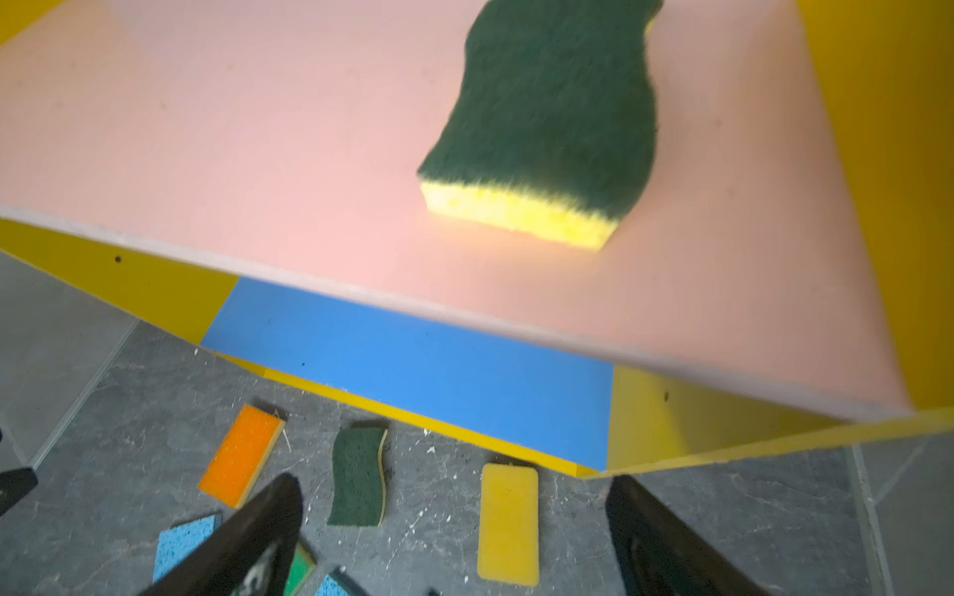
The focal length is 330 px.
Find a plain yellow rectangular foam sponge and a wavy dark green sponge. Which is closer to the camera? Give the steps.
Plain yellow rectangular foam sponge: at (508, 551), depth ≈ 38.4 cm
Wavy dark green sponge: at (538, 162), depth ≈ 10.1 cm
Comparison: 10.1 < 38.4
Answer: wavy dark green sponge
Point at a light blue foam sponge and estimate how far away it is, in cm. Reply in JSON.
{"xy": [180, 541], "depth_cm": 43.8}
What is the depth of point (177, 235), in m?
0.13
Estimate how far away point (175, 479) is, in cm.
48.7
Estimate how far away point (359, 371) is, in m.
0.38
